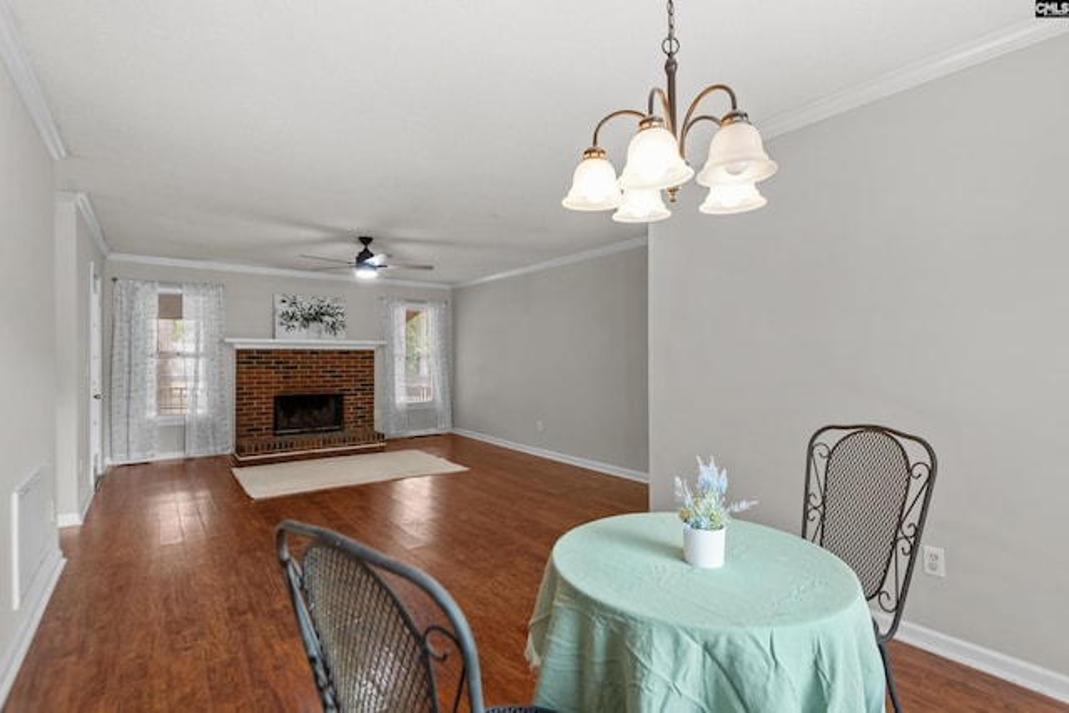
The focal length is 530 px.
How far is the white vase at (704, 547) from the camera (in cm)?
140.6
